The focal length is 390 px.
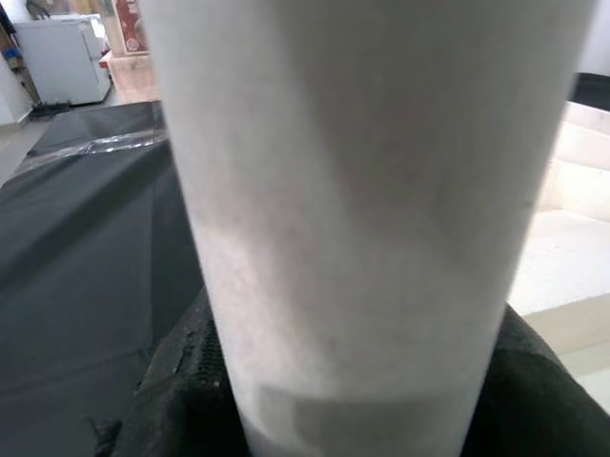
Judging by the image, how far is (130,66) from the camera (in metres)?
1.23

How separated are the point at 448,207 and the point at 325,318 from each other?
0.90 inches

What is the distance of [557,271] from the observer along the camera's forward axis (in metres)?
0.21

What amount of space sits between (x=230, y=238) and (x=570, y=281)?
21.0 centimetres

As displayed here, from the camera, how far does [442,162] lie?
4.6cm

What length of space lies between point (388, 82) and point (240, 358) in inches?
1.70

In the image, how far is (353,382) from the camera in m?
0.06

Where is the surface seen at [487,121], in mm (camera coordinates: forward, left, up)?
(45, -20, 12)

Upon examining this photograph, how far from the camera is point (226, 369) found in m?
0.06

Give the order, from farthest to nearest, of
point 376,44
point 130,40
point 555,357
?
point 130,40 > point 555,357 > point 376,44

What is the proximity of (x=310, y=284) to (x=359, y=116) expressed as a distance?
23 mm

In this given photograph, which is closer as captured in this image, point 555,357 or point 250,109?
point 250,109

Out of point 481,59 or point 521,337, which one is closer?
point 481,59

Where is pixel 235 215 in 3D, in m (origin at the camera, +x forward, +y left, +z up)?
(0.052, 0.010, 0.002)

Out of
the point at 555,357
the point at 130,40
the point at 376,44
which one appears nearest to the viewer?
the point at 376,44

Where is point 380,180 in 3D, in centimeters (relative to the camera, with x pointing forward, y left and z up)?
(4.7, -0.9, 0.6)

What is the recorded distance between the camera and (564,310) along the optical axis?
7.31 inches

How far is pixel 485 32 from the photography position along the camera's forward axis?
4.0 centimetres

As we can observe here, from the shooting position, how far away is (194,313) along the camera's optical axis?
0.07 metres

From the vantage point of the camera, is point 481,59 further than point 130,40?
No

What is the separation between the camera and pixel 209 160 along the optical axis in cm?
5.0
